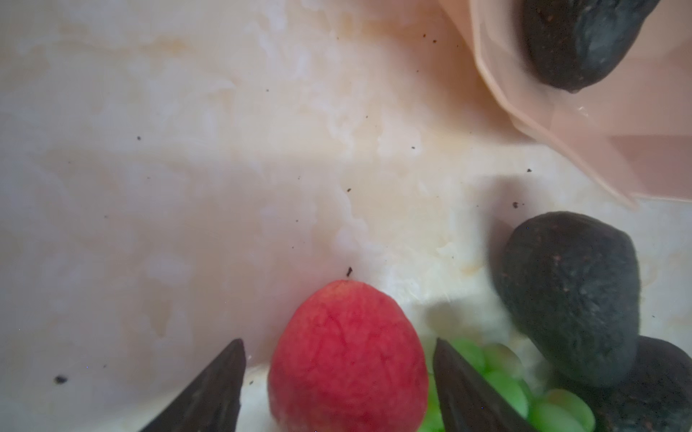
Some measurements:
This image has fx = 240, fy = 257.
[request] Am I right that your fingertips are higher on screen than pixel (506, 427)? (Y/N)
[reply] Y
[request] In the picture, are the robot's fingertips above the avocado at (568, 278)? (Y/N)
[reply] N
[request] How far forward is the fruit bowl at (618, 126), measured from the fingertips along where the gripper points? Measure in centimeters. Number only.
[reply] 7.8
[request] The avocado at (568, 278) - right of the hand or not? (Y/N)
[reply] Y
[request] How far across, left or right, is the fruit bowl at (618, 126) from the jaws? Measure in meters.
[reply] right: 0.159
